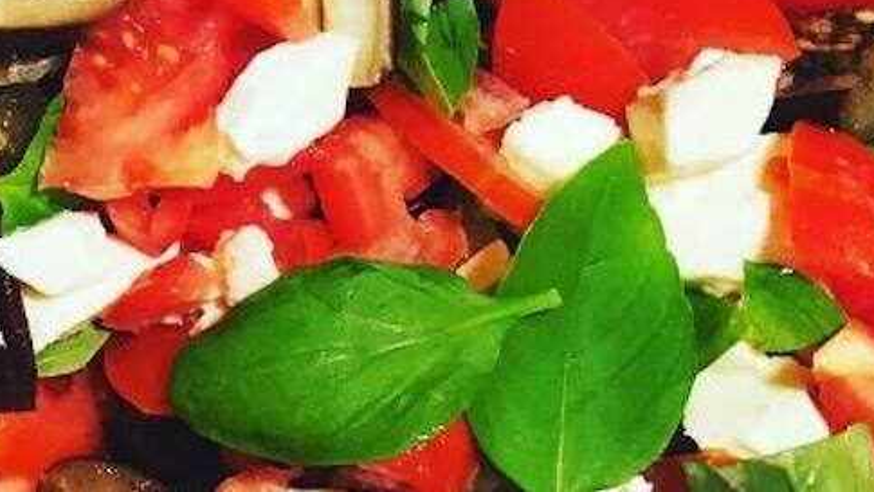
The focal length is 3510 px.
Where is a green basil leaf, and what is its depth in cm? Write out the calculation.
Position in the image: (345, 363)
Endpoints: (172, 402), (554, 301)
Apparent size = √((554 - 172)² + (402 - 301)²) = 395 px
True size ≈ 6.1 cm
Depth = focal length · true size / apparent size = 3510 · 6.1 / 395 = 54.2 cm
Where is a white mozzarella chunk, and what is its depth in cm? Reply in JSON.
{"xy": [63, 253], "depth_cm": 56.6}
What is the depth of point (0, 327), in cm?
56.1
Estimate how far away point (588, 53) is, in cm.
57.6
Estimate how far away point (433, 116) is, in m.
0.58
